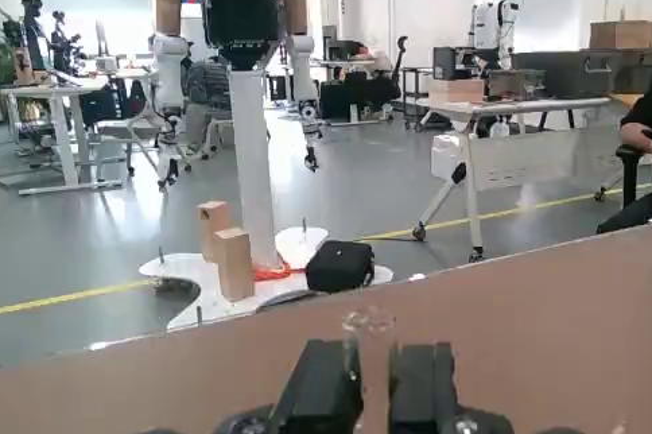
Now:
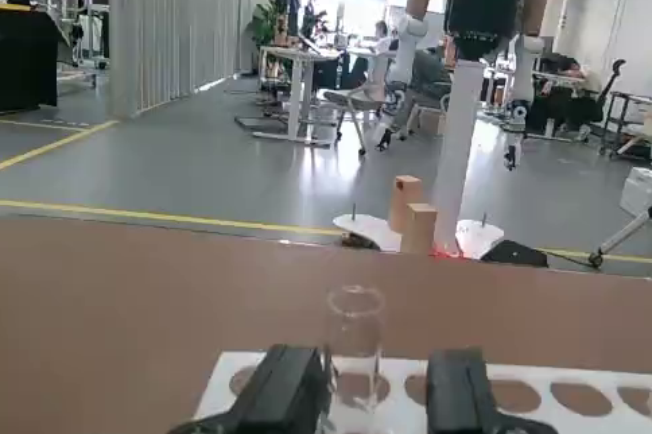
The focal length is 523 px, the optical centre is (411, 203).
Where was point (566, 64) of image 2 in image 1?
[354, 48]
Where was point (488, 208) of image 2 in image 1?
[306, 211]
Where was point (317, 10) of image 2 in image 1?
[68, 34]
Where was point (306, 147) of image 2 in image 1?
[94, 193]
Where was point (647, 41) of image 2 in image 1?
[422, 15]
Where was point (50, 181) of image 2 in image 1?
out of view
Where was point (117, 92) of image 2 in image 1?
out of view
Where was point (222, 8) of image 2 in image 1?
out of view
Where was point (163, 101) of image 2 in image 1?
out of view
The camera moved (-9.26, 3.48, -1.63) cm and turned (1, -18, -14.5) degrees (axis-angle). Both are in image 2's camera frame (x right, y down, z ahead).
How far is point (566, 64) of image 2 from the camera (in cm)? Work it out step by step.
Match in image 1: (354, 48)
Lens distortion: small
Corrected for the turn = (354, 48) rotated by (-1, 18, 14.5) degrees = (559, 65)
Parallax in x = 559 − 566 = -7 px, too small to triangulate
Depth ≈ 651.3 cm
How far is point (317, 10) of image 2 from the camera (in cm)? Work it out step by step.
Match in image 1: (68, 34)
Lens distortion: small
Corrected for the turn = (68, 34) rotated by (-1, 18, 14.5) degrees = (311, 13)
Parallax in x = 311 − 317 = -6 px, too small to triangulate
Depth ≈ 645.5 cm
